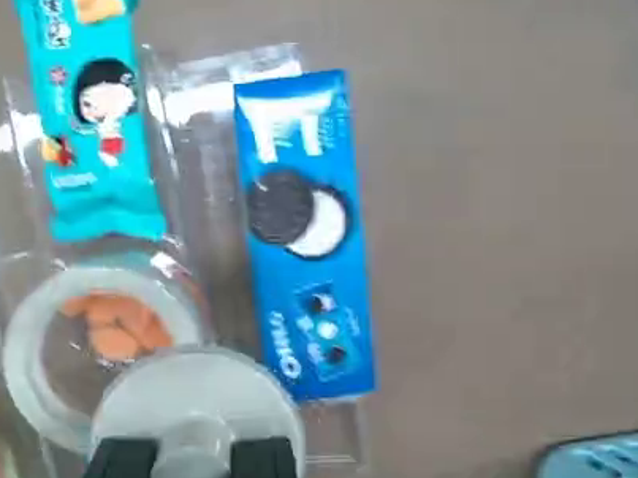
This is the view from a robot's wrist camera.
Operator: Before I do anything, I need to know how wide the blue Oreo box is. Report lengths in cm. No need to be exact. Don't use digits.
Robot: Six centimetres.
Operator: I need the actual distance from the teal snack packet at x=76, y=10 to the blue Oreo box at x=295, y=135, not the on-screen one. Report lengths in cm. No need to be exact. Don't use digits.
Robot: Twelve centimetres.
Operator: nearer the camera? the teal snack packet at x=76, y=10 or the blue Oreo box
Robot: The teal snack packet.
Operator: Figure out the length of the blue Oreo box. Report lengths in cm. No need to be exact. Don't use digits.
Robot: Seventeen centimetres.
